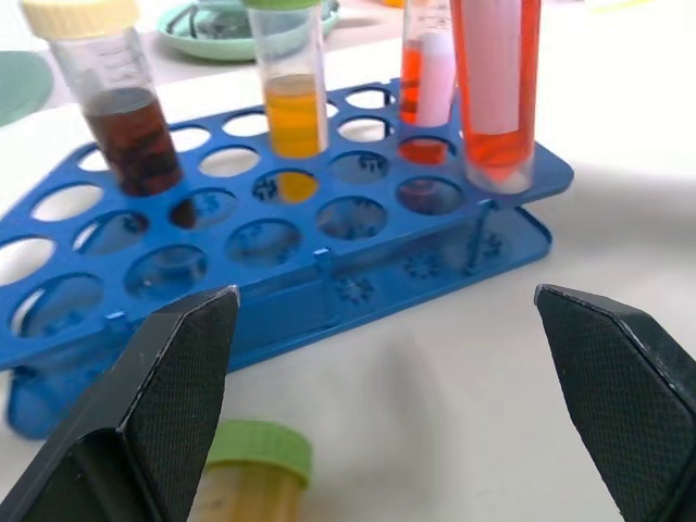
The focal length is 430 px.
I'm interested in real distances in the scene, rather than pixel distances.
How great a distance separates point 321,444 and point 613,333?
4.07 inches

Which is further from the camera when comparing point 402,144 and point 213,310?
point 402,144

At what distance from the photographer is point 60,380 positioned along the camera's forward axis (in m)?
0.168

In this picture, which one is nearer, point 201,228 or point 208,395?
point 208,395

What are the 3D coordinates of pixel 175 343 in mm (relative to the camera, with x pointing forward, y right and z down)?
(69, -28, 13)

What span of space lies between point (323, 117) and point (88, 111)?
96 mm

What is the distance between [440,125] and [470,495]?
0.553 feet

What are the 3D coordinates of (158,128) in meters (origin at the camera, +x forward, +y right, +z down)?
(0.178, -0.079, -0.056)

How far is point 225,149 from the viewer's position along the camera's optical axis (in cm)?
21.7

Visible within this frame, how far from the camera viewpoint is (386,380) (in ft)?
0.530

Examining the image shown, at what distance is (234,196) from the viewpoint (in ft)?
0.616

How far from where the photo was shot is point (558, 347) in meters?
0.093

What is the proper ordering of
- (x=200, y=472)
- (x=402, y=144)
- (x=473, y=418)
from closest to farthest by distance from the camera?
(x=200, y=472) < (x=473, y=418) < (x=402, y=144)

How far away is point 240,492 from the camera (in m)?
0.116

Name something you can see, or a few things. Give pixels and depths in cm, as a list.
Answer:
- cream cap [82,17]: 13.8 cm

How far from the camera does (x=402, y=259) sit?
0.210 m

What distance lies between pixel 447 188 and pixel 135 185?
0.135 m

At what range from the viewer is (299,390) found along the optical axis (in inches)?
6.34
